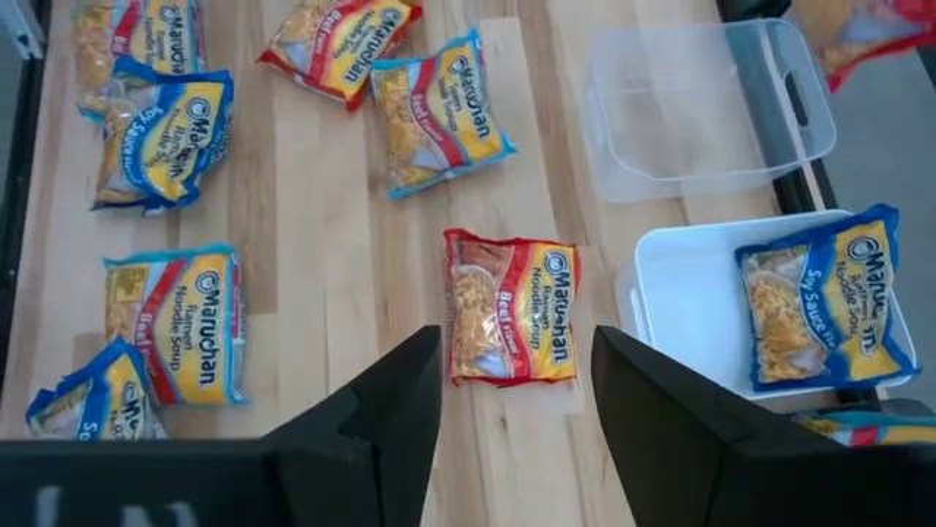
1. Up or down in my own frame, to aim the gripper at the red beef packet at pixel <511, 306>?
Down
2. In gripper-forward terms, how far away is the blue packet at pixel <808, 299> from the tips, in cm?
25.1 centimetres
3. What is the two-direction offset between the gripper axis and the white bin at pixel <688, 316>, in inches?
7.3 inches right and 5.4 inches down
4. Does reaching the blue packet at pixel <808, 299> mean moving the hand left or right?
Right
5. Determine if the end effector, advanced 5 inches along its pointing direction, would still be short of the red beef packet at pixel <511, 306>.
Yes
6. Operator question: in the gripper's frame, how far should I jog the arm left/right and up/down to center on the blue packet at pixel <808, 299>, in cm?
26.2 centimetres right and 10.2 centimetres down
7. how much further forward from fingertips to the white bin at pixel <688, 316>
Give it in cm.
29.1 centimetres
